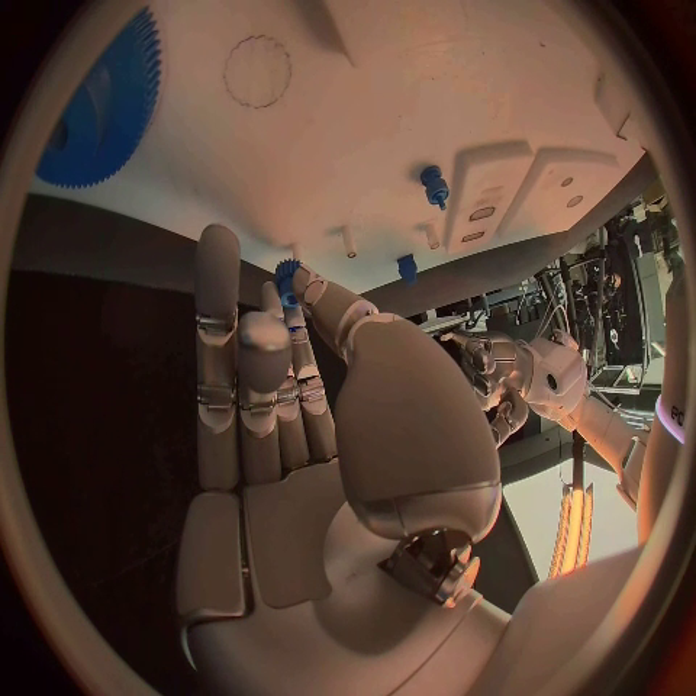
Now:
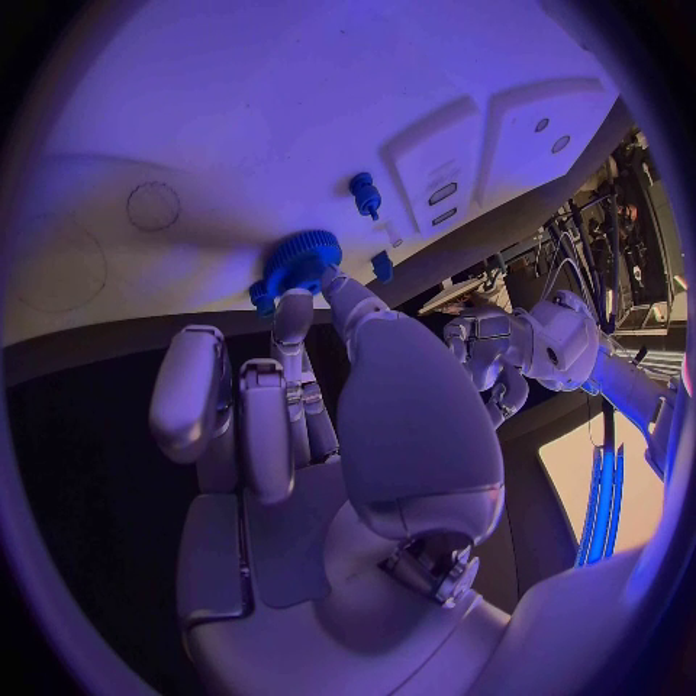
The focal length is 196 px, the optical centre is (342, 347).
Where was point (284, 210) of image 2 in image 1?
[364, 166]
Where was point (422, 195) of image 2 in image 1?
[469, 208]
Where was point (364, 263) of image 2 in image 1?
[392, 260]
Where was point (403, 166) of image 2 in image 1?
[471, 174]
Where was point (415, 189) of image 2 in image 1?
[467, 200]
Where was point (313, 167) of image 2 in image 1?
[409, 138]
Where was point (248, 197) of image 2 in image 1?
[346, 131]
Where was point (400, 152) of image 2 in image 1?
[474, 162]
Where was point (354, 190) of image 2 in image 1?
[425, 179]
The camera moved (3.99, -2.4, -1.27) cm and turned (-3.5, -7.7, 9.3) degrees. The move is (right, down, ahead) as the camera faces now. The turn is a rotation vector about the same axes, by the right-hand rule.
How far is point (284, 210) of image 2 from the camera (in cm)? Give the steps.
In image 1: (364, 166)
Lens distortion: too large to triangulate
Depth ≈ 9.1 cm
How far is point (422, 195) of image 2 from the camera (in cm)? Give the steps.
In image 1: (469, 208)
Lens distortion: too large to triangulate
Depth ≈ 10.8 cm
